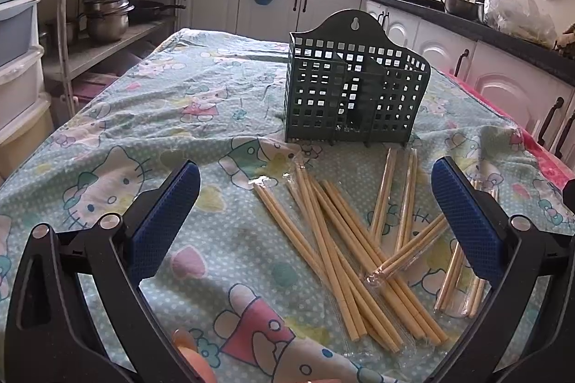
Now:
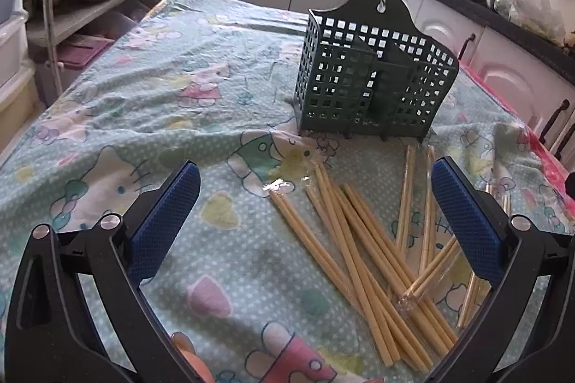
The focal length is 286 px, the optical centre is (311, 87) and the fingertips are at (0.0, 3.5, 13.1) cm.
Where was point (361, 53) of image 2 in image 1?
[334, 65]
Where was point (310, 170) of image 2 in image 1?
[292, 169]
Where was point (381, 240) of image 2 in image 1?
[355, 226]
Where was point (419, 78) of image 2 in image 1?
[394, 84]
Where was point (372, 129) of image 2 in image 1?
[355, 136]
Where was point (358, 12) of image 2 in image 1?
[334, 31]
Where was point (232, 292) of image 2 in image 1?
[209, 260]
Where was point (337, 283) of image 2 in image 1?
[308, 261]
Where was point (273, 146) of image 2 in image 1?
[260, 150]
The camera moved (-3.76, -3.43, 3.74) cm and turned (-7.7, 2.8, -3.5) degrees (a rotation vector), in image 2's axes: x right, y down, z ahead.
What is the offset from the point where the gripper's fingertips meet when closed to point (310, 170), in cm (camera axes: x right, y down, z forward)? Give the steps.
In image 1: (292, 169)
Lens distortion: small
Corrected for the turn = (292, 169) rotated by (7.7, -2.8, 3.5) degrees = (275, 127)
Disparity in y = 127 - 170 = -43 px
Pixels from centre = 127 - 87 = 40 px
Depth = (focal length * move down - pixels from centre * move ahead) / disparity = (286 * (-3.43) - 40 * 3.74) / (-43) = (-980.98 - 149.6) / (-43) = -1130.58 / (-43) = 26.3 cm
Right of the camera ~ -0.1 cm
Down from the camera ~ 7.9 cm
Offset = (right, down, depth) - fingertips = (-0.1, 7.9, 26.3) - (0.0, 3.5, 13.1) = (-0.1, 4.4, 13.2) cm
Between the fingers? no
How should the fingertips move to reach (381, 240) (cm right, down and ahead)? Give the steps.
In image 1: (355, 226)
Lens distortion: too large to triangulate
Estimated depth ~ 20.4 cm
Right of the camera ~ 5.8 cm
Down from the camera ~ 12.5 cm
Offset = (right, down, depth) - fingertips = (5.8, 12.5, 20.4) - (0.0, 3.5, 13.1) = (5.8, 9.0, 7.3) cm
Between the fingers? no
